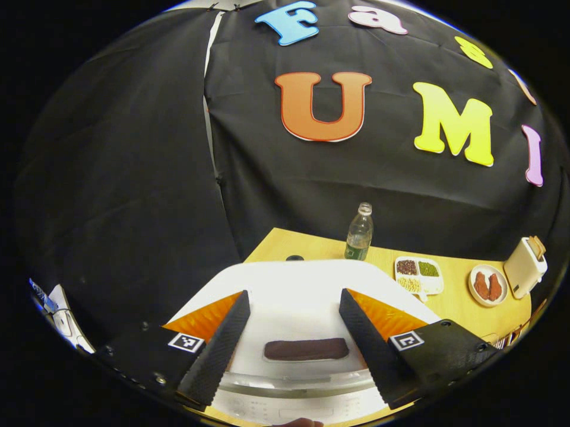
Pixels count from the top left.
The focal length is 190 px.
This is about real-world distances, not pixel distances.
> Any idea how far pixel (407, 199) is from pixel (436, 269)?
28.6 cm.
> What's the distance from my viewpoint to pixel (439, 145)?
42.2 cm.
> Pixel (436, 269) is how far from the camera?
39.5 cm.
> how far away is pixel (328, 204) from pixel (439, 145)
47.0 cm.
